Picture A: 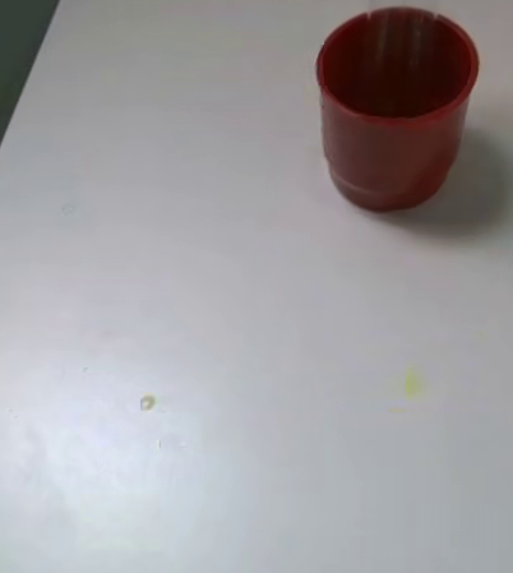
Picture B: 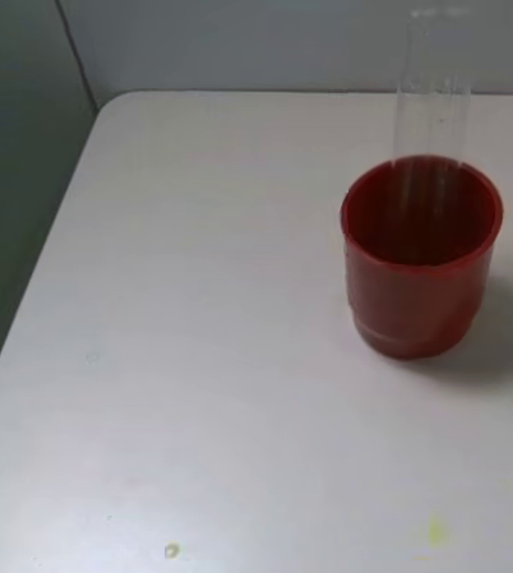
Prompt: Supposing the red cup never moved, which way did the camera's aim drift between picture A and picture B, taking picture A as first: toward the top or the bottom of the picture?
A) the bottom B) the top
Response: B) the top

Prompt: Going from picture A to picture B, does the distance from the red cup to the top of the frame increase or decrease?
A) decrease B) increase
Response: B) increase

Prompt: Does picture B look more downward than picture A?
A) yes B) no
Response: B) no

